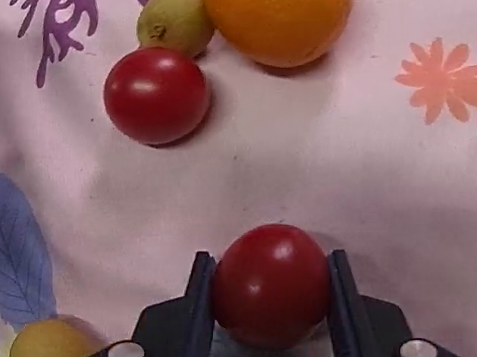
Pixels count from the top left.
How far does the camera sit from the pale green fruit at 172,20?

around 14.4 cm

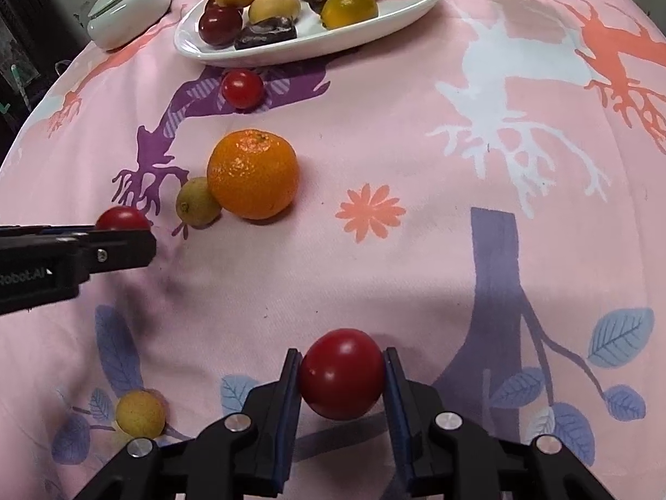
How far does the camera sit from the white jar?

around 29.8 cm

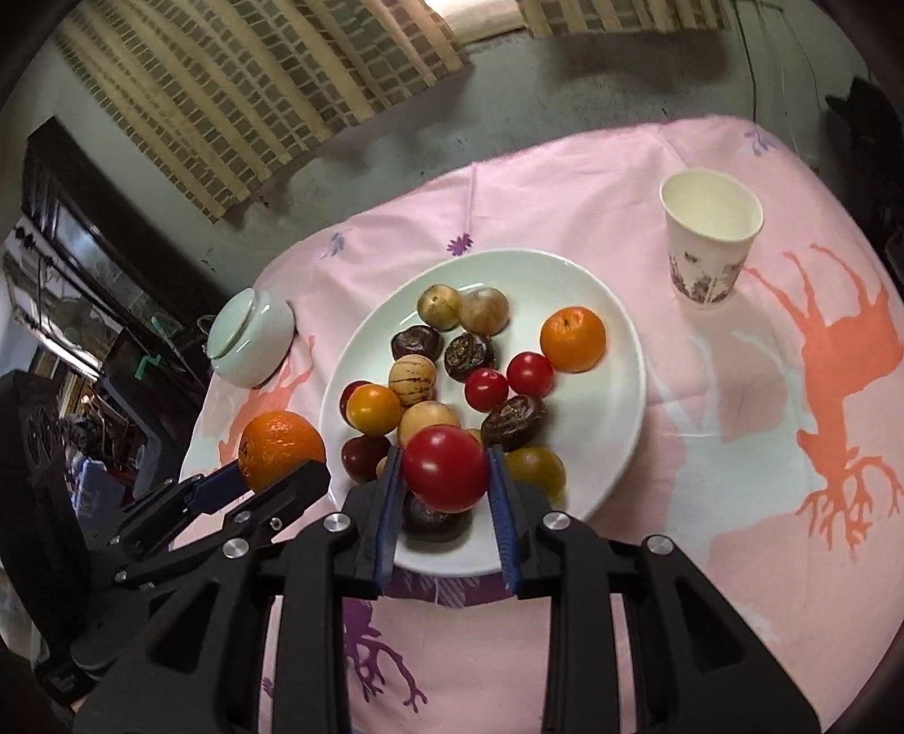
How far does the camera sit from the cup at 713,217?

around 17.1 cm

